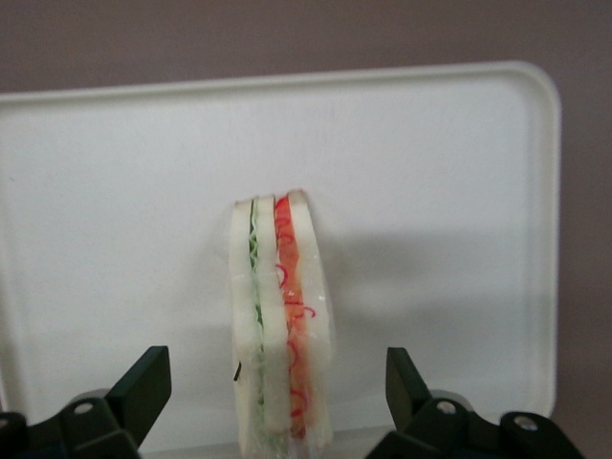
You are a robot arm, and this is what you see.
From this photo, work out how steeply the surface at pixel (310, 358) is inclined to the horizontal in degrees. 25 deg.
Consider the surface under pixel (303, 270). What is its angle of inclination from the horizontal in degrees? 43 deg.
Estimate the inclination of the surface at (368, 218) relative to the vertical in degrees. 90 deg.
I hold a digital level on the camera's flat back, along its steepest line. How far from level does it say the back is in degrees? 7 deg.
